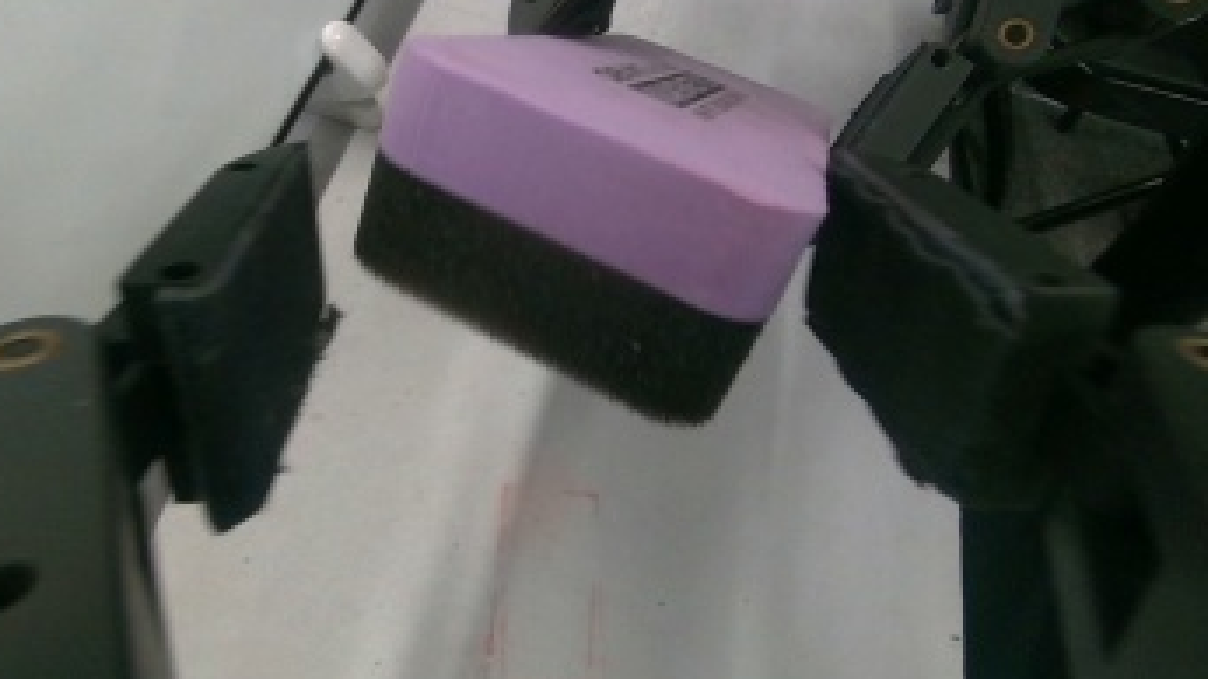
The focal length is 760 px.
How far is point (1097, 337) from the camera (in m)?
0.069
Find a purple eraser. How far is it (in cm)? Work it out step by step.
Position in the image: (600, 138)
Opposite edges: (407, 49), (812, 233)
Apparent size = √((812 - 407)² + (233 - 49)²) = 445 px
True size ≈ 4.9 cm
Depth = focal length · true size / apparent size = 760 · 4.9 / 445 = 8.4 cm
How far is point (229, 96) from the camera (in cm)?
18.6
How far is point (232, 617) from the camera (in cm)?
16.6
